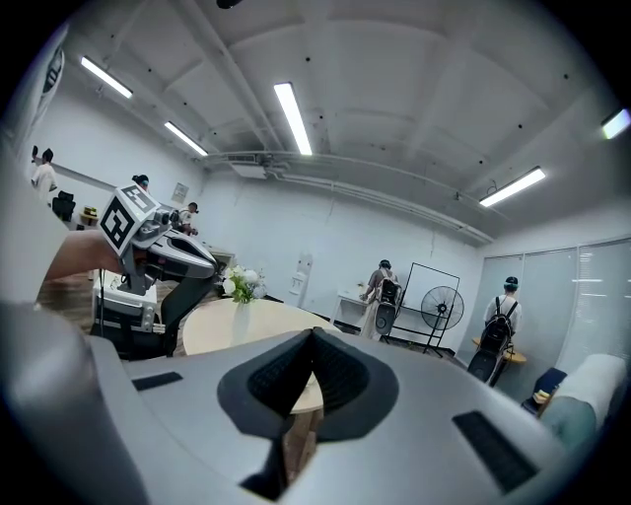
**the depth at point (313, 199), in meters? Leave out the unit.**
3.192

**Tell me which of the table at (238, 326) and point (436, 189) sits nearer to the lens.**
table at (238, 326)

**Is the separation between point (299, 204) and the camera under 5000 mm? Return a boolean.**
True

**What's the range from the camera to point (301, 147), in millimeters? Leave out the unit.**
1933

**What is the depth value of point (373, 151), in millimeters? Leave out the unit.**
2529

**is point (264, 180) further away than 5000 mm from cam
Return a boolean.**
False

